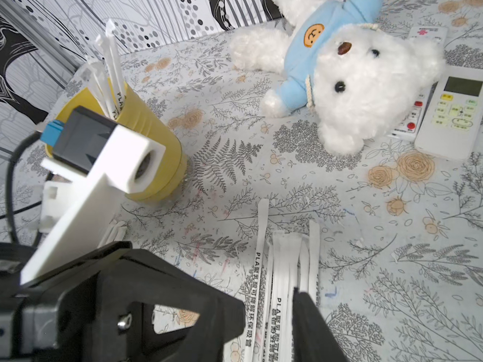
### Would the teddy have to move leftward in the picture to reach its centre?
Yes

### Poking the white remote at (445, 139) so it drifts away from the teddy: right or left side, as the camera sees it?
Left

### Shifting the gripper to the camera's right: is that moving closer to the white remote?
Yes

